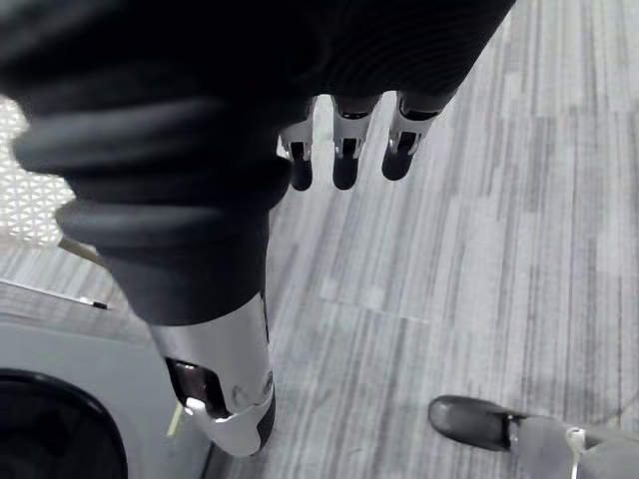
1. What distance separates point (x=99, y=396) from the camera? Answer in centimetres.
approximately 40.7 centimetres
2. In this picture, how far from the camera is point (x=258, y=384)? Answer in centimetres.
approximately 6.2 centimetres
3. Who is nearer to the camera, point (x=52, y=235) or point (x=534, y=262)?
point (x=52, y=235)
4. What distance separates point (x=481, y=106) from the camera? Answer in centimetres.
approximately 69.9 centimetres
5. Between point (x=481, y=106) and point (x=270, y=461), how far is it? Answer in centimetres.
approximately 87.9 centimetres
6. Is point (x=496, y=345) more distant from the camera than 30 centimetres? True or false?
true
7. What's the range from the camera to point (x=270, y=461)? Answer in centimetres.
approximately 56.6 centimetres
